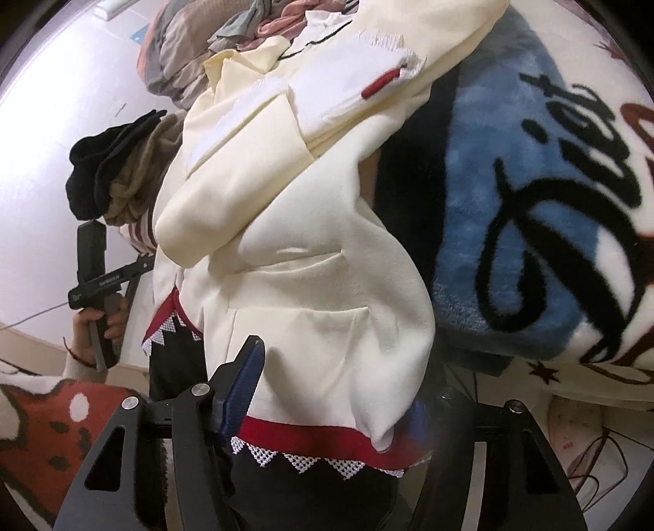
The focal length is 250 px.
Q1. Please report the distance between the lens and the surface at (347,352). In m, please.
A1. It's about 0.11 metres away.

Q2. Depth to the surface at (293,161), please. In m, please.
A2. It's about 0.10 metres away.

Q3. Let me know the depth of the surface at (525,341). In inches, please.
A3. Somewhere near 3 inches.

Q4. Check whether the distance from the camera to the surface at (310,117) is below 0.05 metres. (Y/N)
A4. N.

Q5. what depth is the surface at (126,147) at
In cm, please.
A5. About 30 centimetres.

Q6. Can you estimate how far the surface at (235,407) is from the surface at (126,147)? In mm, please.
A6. 486 millimetres

